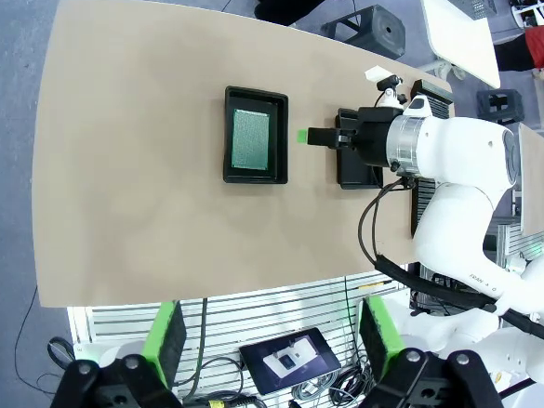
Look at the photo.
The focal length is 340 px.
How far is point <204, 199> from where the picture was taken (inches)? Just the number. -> 25.0
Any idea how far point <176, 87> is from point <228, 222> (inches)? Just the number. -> 11.2
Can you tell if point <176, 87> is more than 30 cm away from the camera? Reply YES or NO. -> YES
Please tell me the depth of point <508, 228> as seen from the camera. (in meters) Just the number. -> 1.504
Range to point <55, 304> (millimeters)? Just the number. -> 497
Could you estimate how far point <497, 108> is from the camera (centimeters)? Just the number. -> 252.6
